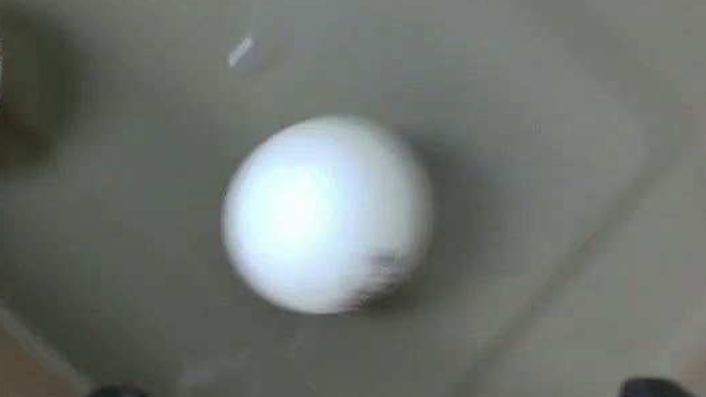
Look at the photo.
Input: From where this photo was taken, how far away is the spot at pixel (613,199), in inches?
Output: 10.9 in
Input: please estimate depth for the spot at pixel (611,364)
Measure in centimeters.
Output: 27.8 cm
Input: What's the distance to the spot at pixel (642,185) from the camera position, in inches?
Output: 10.9 in
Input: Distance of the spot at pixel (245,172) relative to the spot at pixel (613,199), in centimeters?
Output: 8.7 cm
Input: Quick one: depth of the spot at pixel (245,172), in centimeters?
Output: 24.6 cm
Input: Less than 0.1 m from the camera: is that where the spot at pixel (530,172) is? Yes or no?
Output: no
